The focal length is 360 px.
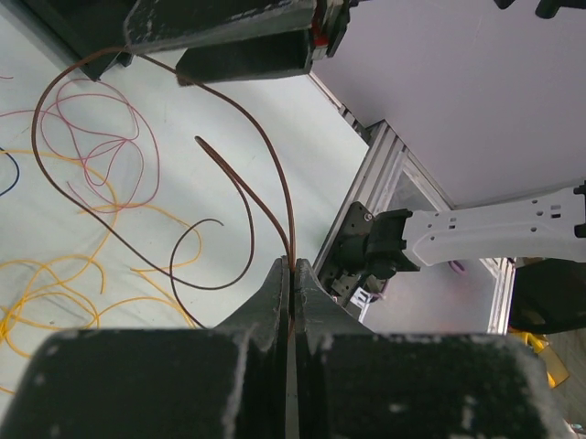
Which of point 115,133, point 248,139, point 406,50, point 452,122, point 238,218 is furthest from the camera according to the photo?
point 452,122

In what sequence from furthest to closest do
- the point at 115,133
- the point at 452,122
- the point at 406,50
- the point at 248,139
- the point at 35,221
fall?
the point at 452,122
the point at 406,50
the point at 248,139
the point at 115,133
the point at 35,221

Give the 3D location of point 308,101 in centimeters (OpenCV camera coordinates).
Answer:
(2.1, -21.4, 63.2)

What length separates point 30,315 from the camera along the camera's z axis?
348mm

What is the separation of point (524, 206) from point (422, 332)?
39.3 cm

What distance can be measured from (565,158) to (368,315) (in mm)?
456

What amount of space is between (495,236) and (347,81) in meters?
0.446

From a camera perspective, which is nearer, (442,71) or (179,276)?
(179,276)

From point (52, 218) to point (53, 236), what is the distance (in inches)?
0.77

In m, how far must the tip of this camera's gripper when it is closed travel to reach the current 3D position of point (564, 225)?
0.317

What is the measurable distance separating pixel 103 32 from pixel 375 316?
0.578 m

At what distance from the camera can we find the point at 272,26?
5.62 inches

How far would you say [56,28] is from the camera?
37.8cm

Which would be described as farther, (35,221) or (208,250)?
(208,250)

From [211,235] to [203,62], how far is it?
288mm

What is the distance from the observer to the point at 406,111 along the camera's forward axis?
706 millimetres

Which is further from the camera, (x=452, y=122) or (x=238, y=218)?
(x=452, y=122)

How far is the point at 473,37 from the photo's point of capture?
55.1 cm

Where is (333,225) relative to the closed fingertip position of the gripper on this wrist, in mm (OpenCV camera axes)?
(66, -12, 461)

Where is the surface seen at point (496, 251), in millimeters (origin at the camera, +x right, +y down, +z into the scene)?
(223, 32, 395)

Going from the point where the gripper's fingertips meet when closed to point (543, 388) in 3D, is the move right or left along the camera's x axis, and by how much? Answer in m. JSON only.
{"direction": "right", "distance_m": 0.024}

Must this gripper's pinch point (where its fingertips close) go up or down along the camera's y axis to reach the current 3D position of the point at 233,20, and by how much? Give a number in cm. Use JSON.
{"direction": "up", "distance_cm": 9.9}

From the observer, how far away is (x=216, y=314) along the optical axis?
461mm

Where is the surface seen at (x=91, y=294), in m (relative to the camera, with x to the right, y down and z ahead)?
(-0.221, 0.077, 0.382)

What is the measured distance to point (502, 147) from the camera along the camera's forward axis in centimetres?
67.8

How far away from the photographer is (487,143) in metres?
0.685

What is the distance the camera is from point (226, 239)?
1.603 ft
